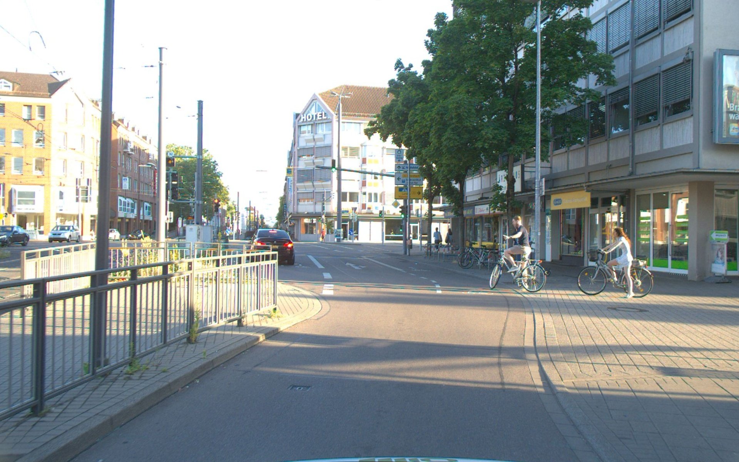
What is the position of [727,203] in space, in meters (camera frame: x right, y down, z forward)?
(13.47, -0.89, 23.82)

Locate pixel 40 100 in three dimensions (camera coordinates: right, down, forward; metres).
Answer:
(-41.75, -15.06, 77.40)

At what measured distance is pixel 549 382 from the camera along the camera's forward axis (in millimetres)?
6475

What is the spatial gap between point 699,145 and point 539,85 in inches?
211

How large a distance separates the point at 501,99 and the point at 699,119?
6727 millimetres

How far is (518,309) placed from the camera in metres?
12.0

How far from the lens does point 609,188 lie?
2336 centimetres

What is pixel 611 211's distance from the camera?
25.0 meters

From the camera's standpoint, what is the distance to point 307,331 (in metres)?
8.77

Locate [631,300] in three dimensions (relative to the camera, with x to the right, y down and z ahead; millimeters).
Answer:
(5905, 1607, 14318)

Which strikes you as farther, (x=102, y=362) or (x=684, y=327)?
(x=684, y=327)

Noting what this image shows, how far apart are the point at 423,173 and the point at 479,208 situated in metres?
4.01

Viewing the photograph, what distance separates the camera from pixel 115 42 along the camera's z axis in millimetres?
5790

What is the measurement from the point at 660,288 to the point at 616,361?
11284 millimetres

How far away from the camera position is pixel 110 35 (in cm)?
569

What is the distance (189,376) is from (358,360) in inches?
79.4

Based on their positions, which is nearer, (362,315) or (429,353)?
(429,353)

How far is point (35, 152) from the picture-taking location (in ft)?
254

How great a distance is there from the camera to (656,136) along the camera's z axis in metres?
22.0

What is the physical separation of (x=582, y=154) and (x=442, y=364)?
886 inches

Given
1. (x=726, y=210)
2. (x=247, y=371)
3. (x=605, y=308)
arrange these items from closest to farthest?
(x=247, y=371)
(x=605, y=308)
(x=726, y=210)

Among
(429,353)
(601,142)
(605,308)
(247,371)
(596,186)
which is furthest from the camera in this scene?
(601,142)

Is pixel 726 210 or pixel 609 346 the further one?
pixel 726 210
